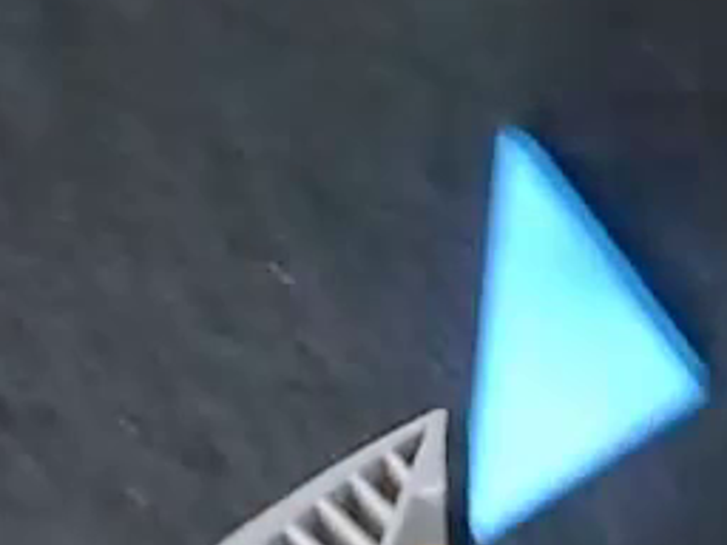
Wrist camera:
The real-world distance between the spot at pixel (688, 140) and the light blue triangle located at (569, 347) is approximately 27 millimetres.
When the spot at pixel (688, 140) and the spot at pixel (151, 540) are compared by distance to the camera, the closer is the spot at pixel (688, 140).
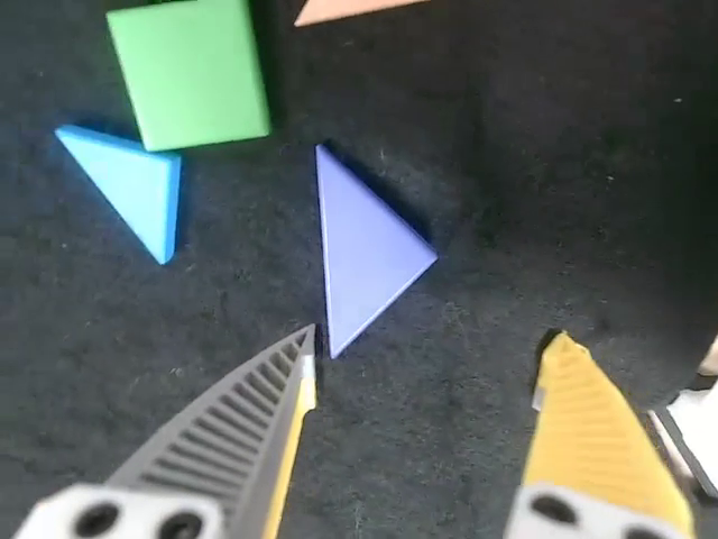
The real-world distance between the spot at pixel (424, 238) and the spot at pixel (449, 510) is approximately 124 millimetres.
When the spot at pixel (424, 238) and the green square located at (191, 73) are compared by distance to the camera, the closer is the green square located at (191, 73).
